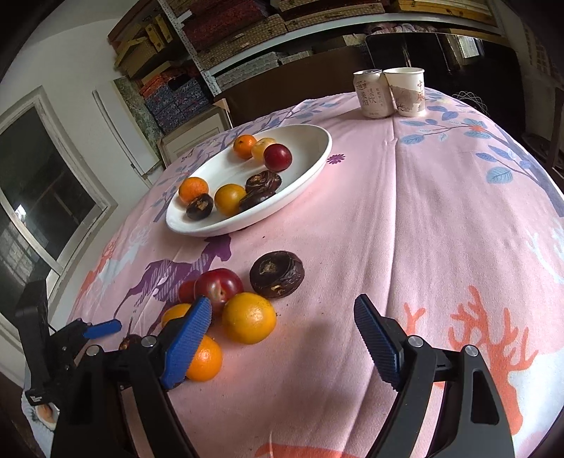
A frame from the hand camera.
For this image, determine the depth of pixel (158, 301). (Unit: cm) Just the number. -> 22.2
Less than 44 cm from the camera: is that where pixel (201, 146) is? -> no
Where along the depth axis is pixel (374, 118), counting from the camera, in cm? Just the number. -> 32.5
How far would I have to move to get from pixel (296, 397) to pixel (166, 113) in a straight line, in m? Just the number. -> 1.788
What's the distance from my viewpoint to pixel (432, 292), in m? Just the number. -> 0.115
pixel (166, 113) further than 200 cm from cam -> no
